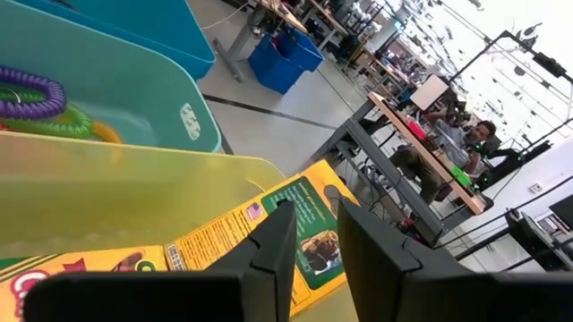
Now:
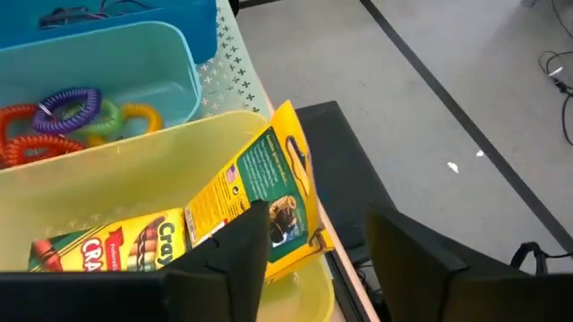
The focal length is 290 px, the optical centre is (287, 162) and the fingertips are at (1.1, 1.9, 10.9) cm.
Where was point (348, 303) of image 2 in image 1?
out of view
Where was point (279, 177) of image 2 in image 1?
[317, 216]
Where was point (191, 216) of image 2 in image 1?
[178, 256]
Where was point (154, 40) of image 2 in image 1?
[153, 73]
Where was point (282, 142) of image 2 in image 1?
[319, 189]
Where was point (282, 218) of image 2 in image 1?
[324, 249]
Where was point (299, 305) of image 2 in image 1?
out of view
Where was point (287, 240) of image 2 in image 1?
[331, 266]
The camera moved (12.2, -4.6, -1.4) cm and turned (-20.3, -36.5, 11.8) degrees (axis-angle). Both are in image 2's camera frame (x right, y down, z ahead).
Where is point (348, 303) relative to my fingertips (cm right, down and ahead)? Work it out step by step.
Same point in image 1: out of view, so can't triangulate
Depth ≈ 20.0 cm
Right of the camera = (x − centre x) × depth / focal length = (348 − 287) × 20.0 / 290 = 4.2 cm
Down from the camera = (y − centre y) × depth / focal length = (303 − 162) × 20.0 / 290 = 9.7 cm
Offset = (right, down, depth) − fingertips = (4.2, 9.7, 20.0) − (1.1, 1.9, 10.9) = (3.1, 7.8, 9.1) cm
Would closing now pinch that exact spot? no
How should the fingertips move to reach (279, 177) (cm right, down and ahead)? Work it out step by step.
Same point in image 1: (317, 216)
Lens distortion: small
Without the rotation = (317, 216) rotated by (20.3, 36.5, -11.8) degrees = (556, 74)
Shift in x = 556 − 279 = 277 px
Pixels from centre = 556 − 287 = 269 px
Depth = (focal length × move right − pixels from centre × move ahead) / shift = (290 × 12.2 − 269 × (-1.4)) / 277 = (3538 − (-376.6)) / 277 = 3914.6 / 277 = 14.1 cm
Right of the camera = (x − centre x) × depth / focal length = (279 − 287) × 14.1 / 290 = -0.4 cm
Down from the camera = (y − centre y) × depth / focal length = (177 − 162) × 14.1 / 290 = 0.7 cm
Offset = (right, down, depth) − fingertips = (-0.4, 0.7, 14.1) − (1.1, 1.9, 10.9) = (-1.5, -1.2, 3.2) cm
Would closing now pinch that exact spot? no
